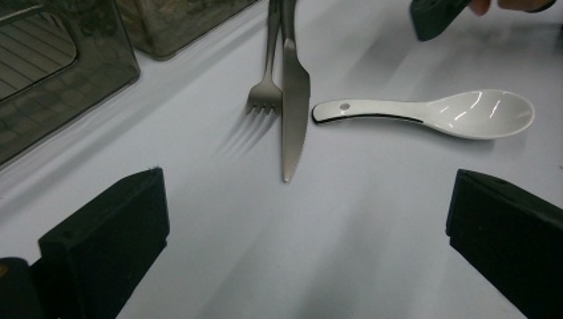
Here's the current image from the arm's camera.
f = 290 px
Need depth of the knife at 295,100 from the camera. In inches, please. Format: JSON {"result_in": 7.6}
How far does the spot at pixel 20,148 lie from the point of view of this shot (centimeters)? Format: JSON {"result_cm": 15.5}
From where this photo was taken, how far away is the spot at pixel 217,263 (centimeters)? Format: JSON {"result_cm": 13.0}
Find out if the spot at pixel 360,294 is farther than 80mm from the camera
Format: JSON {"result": true}
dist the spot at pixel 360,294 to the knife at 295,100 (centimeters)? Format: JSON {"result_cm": 12.2}
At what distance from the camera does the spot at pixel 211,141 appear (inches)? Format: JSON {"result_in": 6.8}
